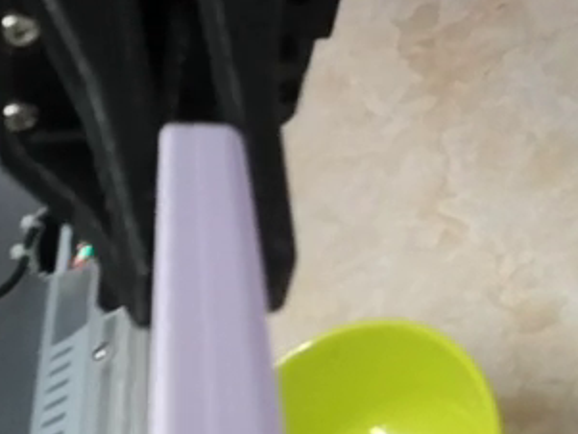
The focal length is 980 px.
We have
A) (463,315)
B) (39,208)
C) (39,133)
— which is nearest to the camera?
(39,133)

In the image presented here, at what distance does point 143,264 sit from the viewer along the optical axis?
141mm

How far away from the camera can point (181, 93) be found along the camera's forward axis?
155 mm

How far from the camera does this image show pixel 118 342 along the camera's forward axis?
49.8 cm

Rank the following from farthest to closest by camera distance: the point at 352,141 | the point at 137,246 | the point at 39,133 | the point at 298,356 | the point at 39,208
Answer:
1. the point at 39,208
2. the point at 352,141
3. the point at 298,356
4. the point at 39,133
5. the point at 137,246

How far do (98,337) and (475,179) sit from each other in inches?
8.64

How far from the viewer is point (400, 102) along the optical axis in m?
0.474

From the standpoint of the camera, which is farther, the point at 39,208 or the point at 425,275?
the point at 39,208

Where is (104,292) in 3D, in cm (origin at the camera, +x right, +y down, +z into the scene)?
(-9.9, 4.1, 52.3)

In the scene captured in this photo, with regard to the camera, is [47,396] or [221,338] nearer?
[221,338]

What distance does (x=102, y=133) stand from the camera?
14.5cm

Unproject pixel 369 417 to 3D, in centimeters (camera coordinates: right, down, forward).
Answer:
(2.9, 7.3, 35.4)

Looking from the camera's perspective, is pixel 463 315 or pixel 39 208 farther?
pixel 39 208

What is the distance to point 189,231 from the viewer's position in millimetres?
118

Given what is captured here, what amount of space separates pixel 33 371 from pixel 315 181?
0.194m

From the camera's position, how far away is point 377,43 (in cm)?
51.6

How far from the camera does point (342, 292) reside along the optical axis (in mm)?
425

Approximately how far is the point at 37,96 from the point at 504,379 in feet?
0.730

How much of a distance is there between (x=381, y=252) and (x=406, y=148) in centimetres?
5.7

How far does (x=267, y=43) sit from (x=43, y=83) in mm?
50

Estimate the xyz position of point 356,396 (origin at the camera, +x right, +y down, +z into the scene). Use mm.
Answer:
(24, 65, 352)

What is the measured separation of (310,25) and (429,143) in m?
0.233

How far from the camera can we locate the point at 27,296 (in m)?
0.584
